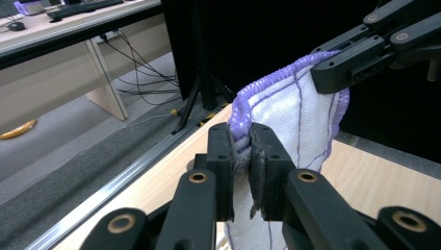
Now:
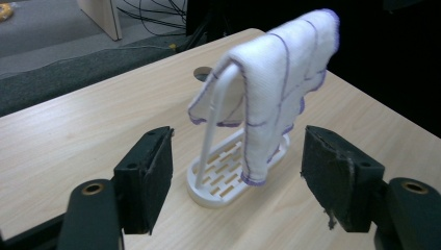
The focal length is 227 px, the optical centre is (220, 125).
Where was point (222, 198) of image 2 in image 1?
out of view
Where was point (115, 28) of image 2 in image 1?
[121, 109]
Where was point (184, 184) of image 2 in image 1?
out of view
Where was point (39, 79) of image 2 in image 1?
[64, 176]
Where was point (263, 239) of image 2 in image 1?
out of view
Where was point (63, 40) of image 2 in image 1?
[79, 132]
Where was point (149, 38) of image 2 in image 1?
[151, 109]
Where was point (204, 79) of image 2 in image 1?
hidden
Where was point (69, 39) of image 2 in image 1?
[84, 130]
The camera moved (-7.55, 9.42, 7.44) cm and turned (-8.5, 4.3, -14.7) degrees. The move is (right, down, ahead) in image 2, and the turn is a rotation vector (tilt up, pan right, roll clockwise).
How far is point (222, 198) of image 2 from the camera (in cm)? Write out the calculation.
Same point in image 1: out of view, so can't triangulate
Depth by eye ≈ 26.6 cm
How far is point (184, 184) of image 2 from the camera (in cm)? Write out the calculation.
Same point in image 1: out of view, so can't triangulate
Depth by eye ≈ 28.8 cm
